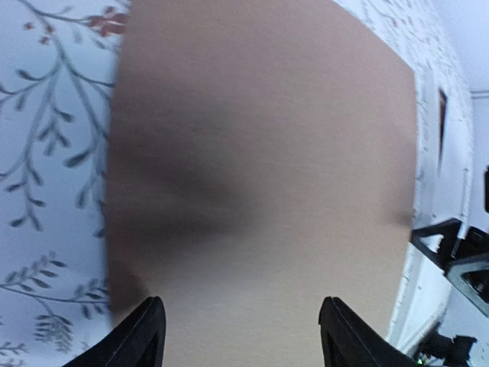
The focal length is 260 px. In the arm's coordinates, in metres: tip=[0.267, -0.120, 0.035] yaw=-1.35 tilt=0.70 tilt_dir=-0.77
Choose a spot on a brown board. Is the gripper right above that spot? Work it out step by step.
Brown board: pixel (262, 147)
Where the gripper would land: (206, 282)
Gap right in the picture ~ 0.033 m
Gap up in the picture ~ 0.065 m
Picture right, in the arm's axes = (cos(yaw), sin(yaw)) = (cos(-1.35), sin(-1.35)) = (0.219, -0.976)
Picture up, in the arm's axes = (-sin(yaw), cos(yaw)) = (0.976, 0.219)
Move = gap right * picture right + gap up * picture up = 0.033 * (0.219, -0.976) + 0.065 * (0.976, 0.219) = (0.071, -0.018) m
Target = tip + move = (0.267, -0.120) + (0.071, -0.018) = (0.338, -0.138) m
Length of the move = sqrt(0.071**2 + (-0.018)**2) = 0.073 m
Lined up (within 0.02 m)? 0.073 >= 0.02, so no
